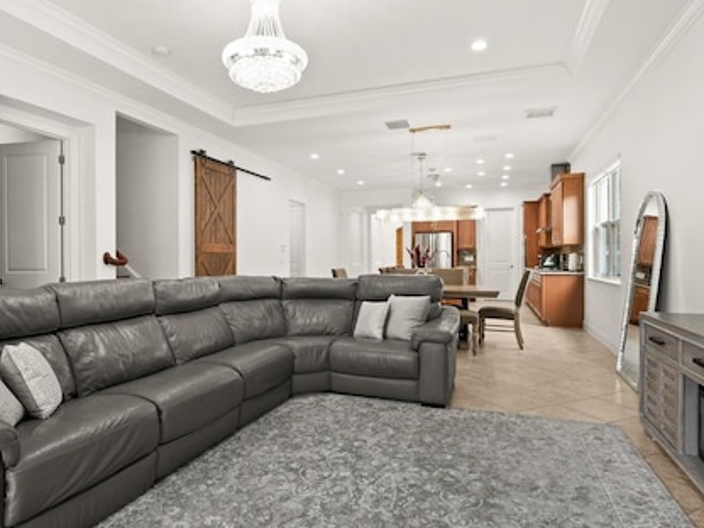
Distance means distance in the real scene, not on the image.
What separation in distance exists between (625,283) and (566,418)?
2.42 meters

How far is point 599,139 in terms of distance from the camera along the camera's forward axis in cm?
662

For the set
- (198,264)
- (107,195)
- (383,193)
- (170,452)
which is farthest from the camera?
(383,193)

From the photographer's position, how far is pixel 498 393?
4.13m

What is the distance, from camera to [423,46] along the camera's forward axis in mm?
4440

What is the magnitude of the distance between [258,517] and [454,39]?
161 inches

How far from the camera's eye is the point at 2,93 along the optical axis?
3721mm

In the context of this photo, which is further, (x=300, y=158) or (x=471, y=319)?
(x=300, y=158)

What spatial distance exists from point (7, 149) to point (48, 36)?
1803 millimetres

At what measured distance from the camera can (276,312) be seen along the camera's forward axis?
174 inches

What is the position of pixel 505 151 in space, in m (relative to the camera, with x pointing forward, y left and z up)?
(8.26, -2.57, 1.93)

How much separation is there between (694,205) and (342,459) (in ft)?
9.97

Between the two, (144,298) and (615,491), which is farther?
(144,298)

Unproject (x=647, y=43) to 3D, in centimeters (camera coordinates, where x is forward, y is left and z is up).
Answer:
(419, -248, 188)

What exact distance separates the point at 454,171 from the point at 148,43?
7146 mm

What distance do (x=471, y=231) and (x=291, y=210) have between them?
4846 millimetres

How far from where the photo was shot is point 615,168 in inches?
232

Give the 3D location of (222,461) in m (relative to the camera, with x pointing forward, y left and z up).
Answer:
(2.60, 0.73, -1.10)

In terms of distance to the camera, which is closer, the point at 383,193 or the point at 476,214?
the point at 476,214

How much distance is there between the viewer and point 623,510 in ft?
7.45

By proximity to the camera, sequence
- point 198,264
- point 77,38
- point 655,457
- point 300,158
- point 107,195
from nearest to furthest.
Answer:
point 655,457 → point 77,38 → point 107,195 → point 198,264 → point 300,158

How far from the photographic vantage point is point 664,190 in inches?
165

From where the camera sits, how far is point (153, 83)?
4663 mm
